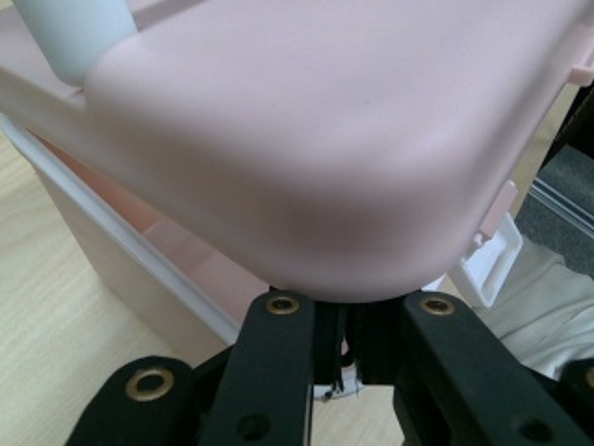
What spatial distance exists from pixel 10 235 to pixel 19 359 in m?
0.077

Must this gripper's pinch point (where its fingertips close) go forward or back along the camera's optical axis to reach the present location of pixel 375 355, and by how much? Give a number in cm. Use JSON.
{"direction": "back", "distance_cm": 3.3}

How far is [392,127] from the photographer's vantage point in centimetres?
6.8

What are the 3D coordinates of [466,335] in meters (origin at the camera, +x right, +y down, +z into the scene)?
(0.027, 0.018, 0.064)

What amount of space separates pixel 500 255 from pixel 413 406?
0.139m

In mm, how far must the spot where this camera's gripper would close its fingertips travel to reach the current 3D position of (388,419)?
167

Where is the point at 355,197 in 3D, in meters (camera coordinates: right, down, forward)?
(0.010, -0.004, 0.066)

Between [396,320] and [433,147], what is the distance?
3.4cm

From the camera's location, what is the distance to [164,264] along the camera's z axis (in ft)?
0.389

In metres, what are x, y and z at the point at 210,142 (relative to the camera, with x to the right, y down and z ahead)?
(-0.015, -0.014, 0.070)

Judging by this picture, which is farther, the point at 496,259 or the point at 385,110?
the point at 496,259

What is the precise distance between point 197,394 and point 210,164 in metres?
0.038

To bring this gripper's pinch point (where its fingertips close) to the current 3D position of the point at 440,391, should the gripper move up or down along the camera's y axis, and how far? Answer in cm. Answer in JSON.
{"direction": "down", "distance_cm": 1.7}

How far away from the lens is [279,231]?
7.5 centimetres

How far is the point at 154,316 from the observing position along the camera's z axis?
0.201 m

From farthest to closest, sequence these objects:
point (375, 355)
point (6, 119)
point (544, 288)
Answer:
point (544, 288) → point (6, 119) → point (375, 355)

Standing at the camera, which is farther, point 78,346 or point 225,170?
point 78,346

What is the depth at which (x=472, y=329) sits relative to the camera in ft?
0.216

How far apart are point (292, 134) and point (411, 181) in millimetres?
21

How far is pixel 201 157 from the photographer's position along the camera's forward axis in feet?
0.238

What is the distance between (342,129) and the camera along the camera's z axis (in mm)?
68

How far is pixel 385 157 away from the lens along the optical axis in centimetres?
6.5

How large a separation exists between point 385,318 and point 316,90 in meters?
0.046

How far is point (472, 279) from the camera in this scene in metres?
0.169

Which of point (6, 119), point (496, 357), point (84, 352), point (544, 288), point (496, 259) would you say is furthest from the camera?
point (544, 288)

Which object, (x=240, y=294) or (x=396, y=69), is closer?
(x=396, y=69)

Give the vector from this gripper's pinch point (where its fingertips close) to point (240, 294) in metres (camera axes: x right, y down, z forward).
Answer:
(-0.045, 0.036, 0.134)
